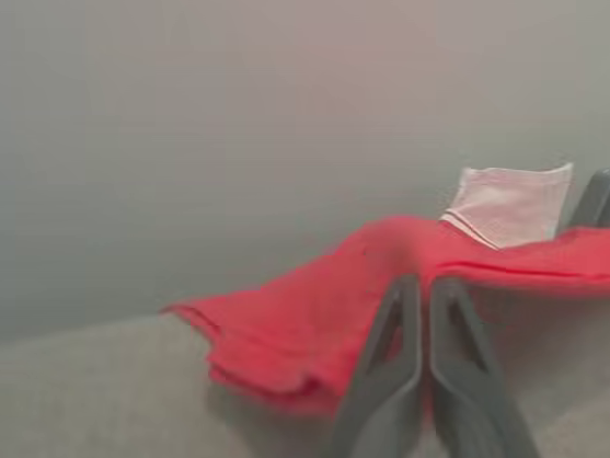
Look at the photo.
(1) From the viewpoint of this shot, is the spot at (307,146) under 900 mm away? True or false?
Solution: true
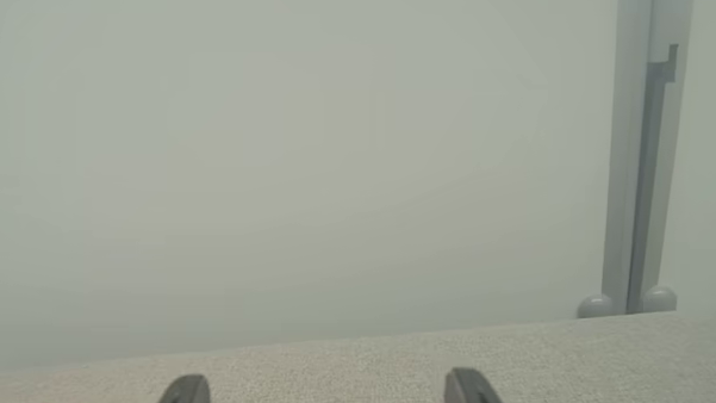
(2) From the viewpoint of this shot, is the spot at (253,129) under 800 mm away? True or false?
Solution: true
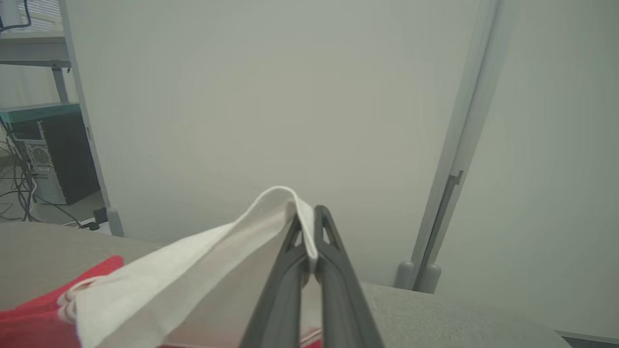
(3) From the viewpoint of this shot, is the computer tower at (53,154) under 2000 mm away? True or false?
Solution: true
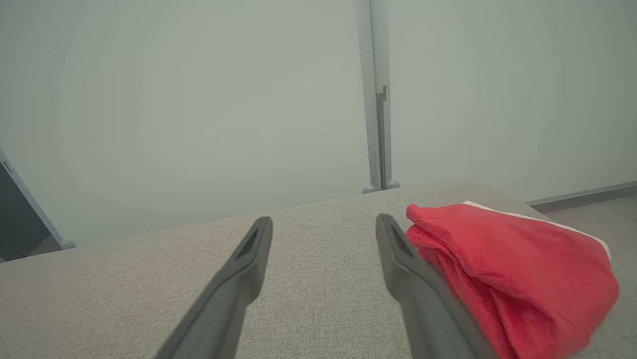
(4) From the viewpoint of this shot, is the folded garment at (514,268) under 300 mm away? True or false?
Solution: true
